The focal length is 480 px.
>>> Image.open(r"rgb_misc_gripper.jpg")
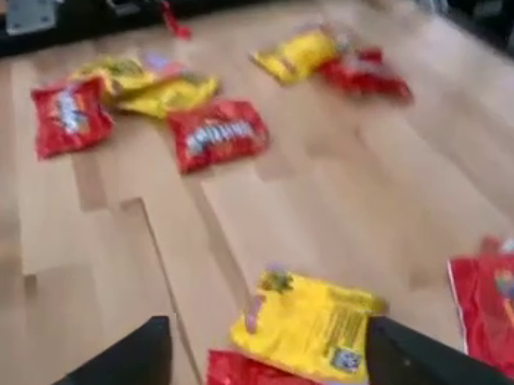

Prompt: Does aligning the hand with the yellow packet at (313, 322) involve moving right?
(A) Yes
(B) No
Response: (A) Yes

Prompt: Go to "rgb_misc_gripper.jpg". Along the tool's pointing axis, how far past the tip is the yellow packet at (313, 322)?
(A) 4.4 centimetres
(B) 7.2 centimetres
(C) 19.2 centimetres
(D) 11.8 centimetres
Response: (D) 11.8 centimetres

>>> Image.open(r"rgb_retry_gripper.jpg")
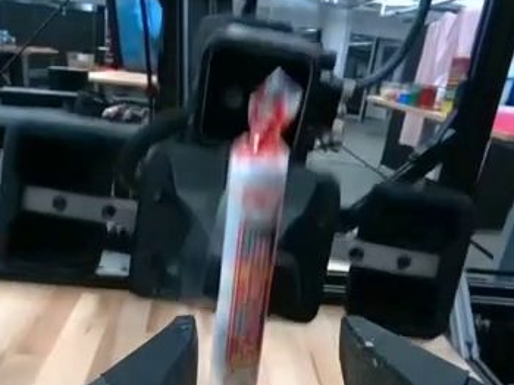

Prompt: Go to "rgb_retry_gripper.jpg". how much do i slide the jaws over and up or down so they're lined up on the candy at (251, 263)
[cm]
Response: left by 0.4 centimetres, up by 1.5 centimetres

